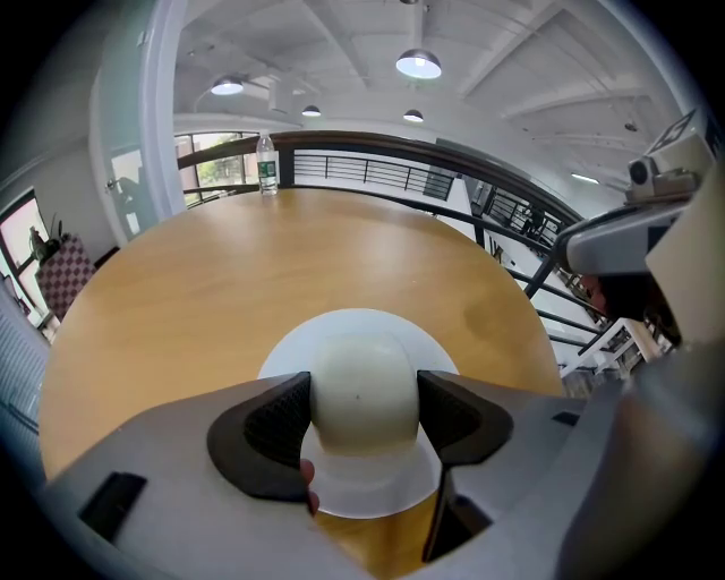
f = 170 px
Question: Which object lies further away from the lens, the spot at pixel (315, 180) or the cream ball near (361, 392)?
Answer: The spot at pixel (315, 180)

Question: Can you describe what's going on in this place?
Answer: A gripper is holding a pale, rounded object over a white plate on a round wooden table. The table stands beside a dark railing in a bright, open space with a white ceiling and hanging lamps. Part of another device can be seen on the right.

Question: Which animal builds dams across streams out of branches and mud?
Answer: Beavers build dams out of branches and mud.

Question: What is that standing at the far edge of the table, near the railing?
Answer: It's a clear plastic bottle with a green label.

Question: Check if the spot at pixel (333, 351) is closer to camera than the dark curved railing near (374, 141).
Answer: Yep

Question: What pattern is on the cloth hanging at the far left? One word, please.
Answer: Checkered

